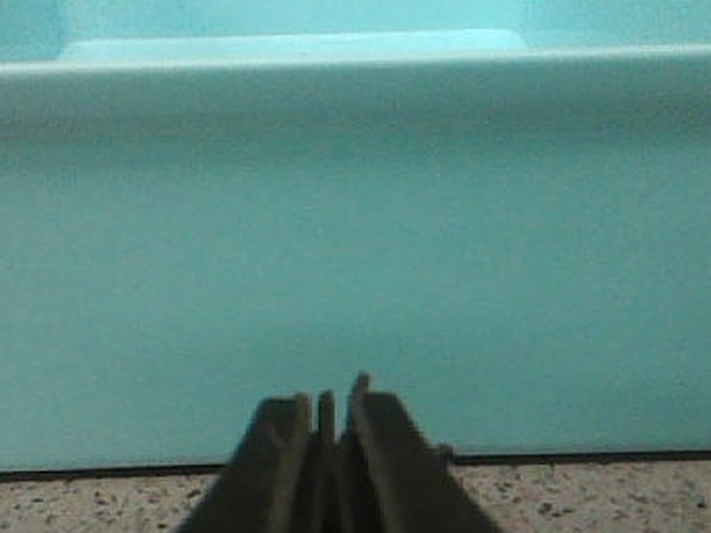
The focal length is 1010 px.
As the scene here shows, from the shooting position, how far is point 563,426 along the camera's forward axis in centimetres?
22.7

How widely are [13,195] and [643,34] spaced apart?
8.46 inches

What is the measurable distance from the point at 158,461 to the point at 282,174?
80 mm

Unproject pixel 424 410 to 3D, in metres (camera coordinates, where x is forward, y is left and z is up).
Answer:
(0.222, -0.015, -0.031)

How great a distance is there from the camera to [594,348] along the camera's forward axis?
0.213 meters

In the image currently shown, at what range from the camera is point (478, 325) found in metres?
0.208

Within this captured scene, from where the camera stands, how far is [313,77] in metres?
0.174

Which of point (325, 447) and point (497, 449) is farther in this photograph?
point (497, 449)

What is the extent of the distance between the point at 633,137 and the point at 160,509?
125 millimetres

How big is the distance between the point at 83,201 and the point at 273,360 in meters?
0.052

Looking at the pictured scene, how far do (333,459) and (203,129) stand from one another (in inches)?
3.10

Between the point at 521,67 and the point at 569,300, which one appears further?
the point at 569,300

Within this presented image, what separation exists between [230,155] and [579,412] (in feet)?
0.320

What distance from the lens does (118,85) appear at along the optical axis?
17.2 cm

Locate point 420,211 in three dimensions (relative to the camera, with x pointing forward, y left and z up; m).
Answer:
(0.191, -0.012, 0.010)

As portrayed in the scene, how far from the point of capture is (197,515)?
0.090 meters

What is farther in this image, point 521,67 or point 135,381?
point 135,381

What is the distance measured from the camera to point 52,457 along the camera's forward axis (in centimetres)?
22.5

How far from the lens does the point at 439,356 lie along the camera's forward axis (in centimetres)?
21.3

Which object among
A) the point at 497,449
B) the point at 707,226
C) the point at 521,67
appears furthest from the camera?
the point at 497,449

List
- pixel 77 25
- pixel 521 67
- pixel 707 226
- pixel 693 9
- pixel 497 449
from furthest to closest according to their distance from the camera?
pixel 77 25 > pixel 693 9 > pixel 497 449 > pixel 707 226 > pixel 521 67

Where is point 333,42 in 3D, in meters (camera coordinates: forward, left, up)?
(0.479, 0.010, 0.107)

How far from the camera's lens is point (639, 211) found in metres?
0.193
